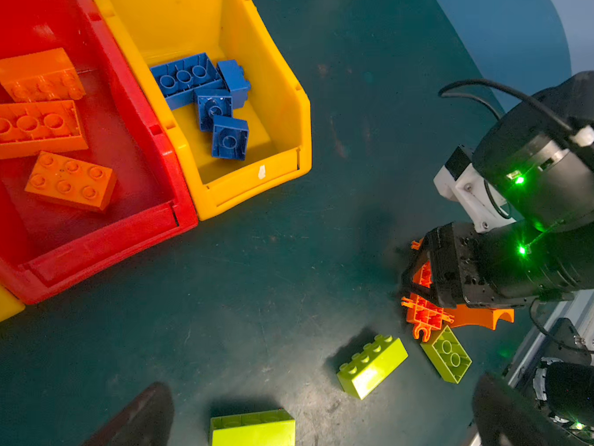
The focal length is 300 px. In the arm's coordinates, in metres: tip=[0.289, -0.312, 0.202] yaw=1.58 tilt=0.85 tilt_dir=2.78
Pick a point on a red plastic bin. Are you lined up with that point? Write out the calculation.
Red plastic bin: at (105, 251)
Where the gripper would land if it went straight down: (232, 346)
Error right in the picture ≈ -0.098 m
Error up in the picture ≈ 0.064 m
Picture right, in the arm's axes = (cos(yaw), sin(yaw)) = (cos(1.58), sin(1.58)) = (-0.009, 1.000)
Picture up, in the arm's axes = (-sin(yaw), cos(yaw)) = (-1.000, -0.009)
Move = error right * picture right + error up * picture up = -0.098 * (-0.009, 1.000) + 0.064 * (-1.000, -0.009) = (-0.063, -0.099) m
New position = tip + move = (0.289, -0.312) + (-0.063, -0.099) = (0.226, -0.411) m
Distance to move = sqrt((-0.063)^2 + (-0.099)^2) = 0.117 m
Lined up (within 0.02 m)? 0.117 >= 0.02, so no
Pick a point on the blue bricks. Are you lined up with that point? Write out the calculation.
Blue bricks: at (207, 98)
Where the gripper would land if it went straight down: (232, 346)
Error right in the picture ≈ -0.044 m
Error up in the picture ≈ 0.199 m
Picture right, in the arm's axes = (cos(yaw), sin(yaw)) = (cos(1.58), sin(1.58)) = (-0.009, 1.000)
Picture up, in the arm's axes = (-sin(yaw), cos(yaw)) = (-1.000, -0.009)
Move = error right * picture right + error up * picture up = -0.044 * (-0.009, 1.000) + 0.199 * (-1.000, -0.009) = (-0.199, -0.046) m
New position = tip + move = (0.289, -0.312) + (-0.199, -0.046) = (0.090, -0.358) m
Distance to move = sqrt((-0.199)^2 + (-0.046)^2) = 0.204 m
Lined up (within 0.02 m)? 0.204 >= 0.02, so no
